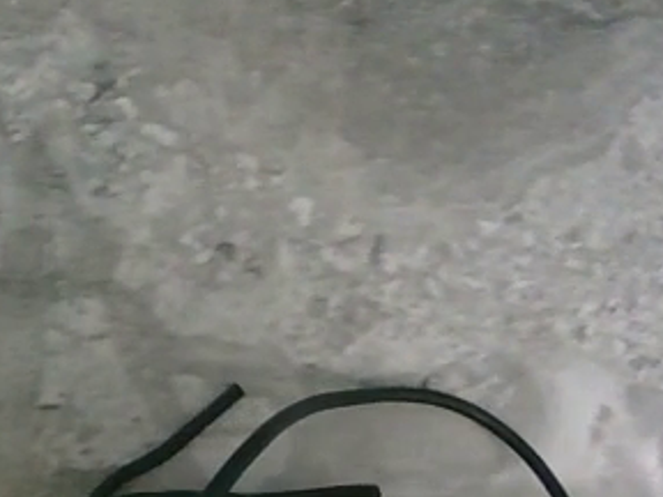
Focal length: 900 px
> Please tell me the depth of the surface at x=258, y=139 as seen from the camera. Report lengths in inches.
Approximately 4.0 inches.
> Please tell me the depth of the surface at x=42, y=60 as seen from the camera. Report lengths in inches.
Approximately 3.7 inches.
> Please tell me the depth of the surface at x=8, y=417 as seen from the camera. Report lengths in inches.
Approximately 3.7 inches.
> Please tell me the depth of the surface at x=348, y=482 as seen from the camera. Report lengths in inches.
Approximately 4.3 inches.
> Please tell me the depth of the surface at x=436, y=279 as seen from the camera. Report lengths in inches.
Approximately 4.4 inches.
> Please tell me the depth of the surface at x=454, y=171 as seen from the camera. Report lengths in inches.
Approximately 4.4 inches.
